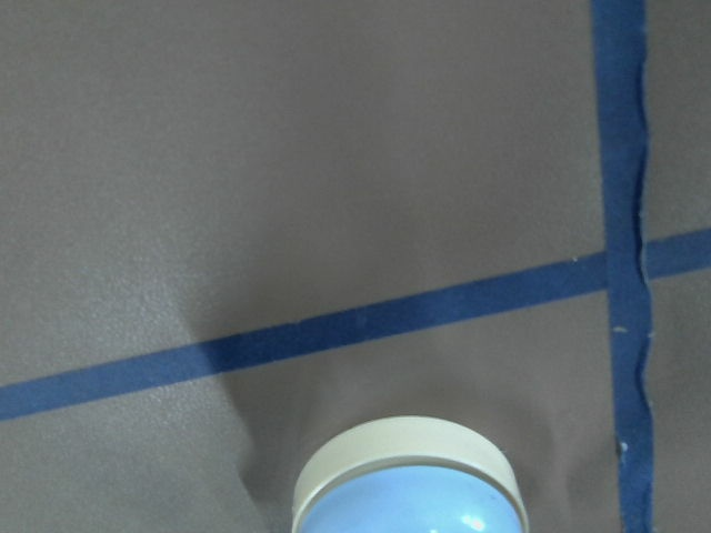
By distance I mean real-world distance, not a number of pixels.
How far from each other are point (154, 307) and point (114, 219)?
23 millimetres

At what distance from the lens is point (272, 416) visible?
138mm

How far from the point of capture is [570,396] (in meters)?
0.136

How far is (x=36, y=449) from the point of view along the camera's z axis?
142 millimetres

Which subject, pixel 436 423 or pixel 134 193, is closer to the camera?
pixel 134 193

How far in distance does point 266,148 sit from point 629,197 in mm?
80

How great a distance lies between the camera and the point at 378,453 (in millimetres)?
131

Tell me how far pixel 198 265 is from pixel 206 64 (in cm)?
4.4

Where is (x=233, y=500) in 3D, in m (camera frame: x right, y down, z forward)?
(-0.036, 0.067, 0.151)

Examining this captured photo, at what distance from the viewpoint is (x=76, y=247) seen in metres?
0.117

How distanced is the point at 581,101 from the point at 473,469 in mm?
90

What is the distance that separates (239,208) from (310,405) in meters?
0.056

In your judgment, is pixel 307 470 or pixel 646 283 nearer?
pixel 646 283

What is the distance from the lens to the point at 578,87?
104 millimetres

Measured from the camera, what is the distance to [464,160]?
110 mm

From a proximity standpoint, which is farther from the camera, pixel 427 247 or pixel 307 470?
pixel 307 470

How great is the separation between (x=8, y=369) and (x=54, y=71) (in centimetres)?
7.7

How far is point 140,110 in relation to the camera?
105 millimetres

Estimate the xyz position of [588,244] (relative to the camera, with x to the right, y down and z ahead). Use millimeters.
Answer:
(53, -6, 118)

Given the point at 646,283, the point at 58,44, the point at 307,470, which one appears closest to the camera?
the point at 58,44

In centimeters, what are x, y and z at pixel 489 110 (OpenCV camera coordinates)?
(2.7, -3.2, 10.5)

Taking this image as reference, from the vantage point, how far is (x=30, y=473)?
14.6cm

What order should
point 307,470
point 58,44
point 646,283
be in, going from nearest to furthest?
point 58,44 < point 646,283 < point 307,470
